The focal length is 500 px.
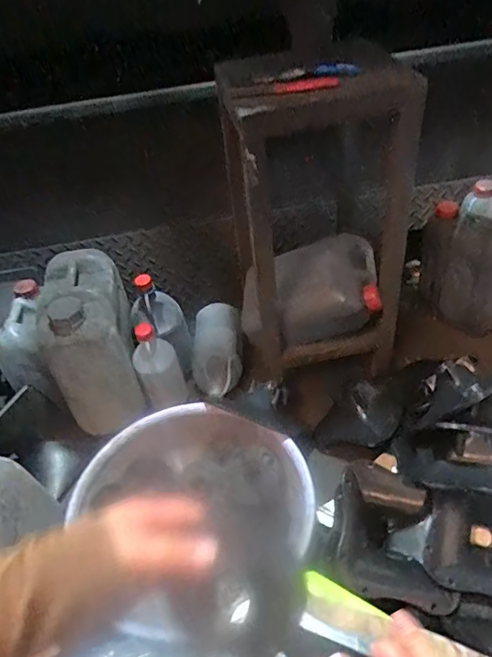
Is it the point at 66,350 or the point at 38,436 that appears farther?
the point at 38,436

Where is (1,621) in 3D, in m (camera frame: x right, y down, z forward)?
(-0.147, 0.176, 0.301)

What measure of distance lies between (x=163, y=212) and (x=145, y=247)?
0.391 ft

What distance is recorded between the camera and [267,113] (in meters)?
0.634

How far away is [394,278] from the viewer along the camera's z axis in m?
0.890

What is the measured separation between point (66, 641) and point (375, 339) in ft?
2.563

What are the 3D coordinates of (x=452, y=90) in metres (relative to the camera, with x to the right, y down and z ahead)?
(0.420, -0.484, 1.018)

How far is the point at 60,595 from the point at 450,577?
23.20 inches

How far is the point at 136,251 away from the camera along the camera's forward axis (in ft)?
3.689

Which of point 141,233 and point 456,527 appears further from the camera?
point 141,233

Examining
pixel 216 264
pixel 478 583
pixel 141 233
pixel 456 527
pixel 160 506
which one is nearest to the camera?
pixel 160 506

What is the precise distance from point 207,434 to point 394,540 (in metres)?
0.366

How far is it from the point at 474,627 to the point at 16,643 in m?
0.609

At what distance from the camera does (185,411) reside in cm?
93.5

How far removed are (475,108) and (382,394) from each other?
0.645m

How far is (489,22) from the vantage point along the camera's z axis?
1343mm

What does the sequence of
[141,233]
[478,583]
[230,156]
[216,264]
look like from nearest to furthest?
[478,583]
[230,156]
[141,233]
[216,264]

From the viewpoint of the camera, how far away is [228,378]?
40.91 inches

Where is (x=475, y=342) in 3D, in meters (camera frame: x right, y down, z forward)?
(0.506, 0.030, 1.105)

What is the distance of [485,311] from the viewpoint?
42.51 inches

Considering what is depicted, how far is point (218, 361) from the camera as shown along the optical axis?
3.477 ft

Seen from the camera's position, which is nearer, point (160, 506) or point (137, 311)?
point (160, 506)

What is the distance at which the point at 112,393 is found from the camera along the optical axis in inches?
37.28
